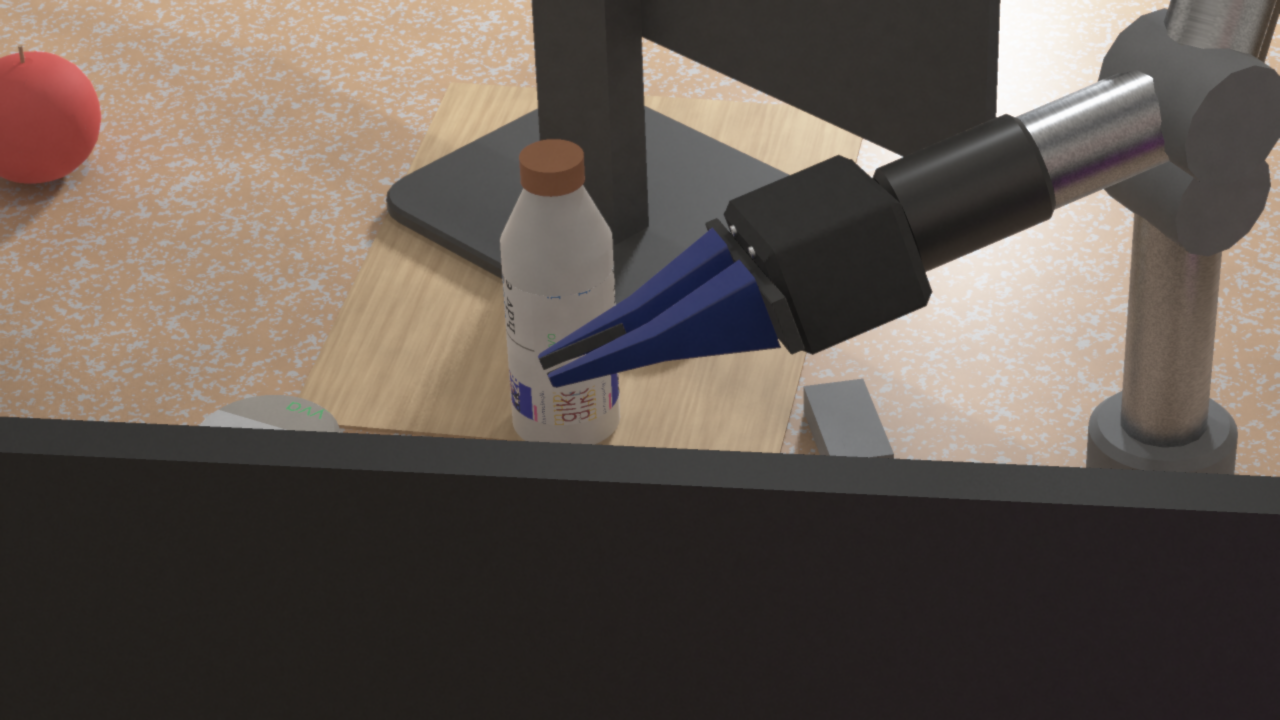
What's the distance between the bottle located at (x=556, y=295) and point (x=711, y=444), in meters? Round it.
Answer: 0.1 meters.
Can you tell how far point (x=1241, y=225) is from the camera, in meters? Round it.
Answer: 1.4 meters.
how far apart point (x=1164, y=353) and point (x=1122, y=83)
[meters] Round it.
Answer: 0.2 meters.
What distance separates the monitor located at (x=688, y=174) from point (x=1241, y=225), in meters? Round it.
Answer: 0.4 meters.
Can you tell how far the bottle located at (x=556, y=295) is from the camera, in meters? Round it.
Answer: 1.5 meters.
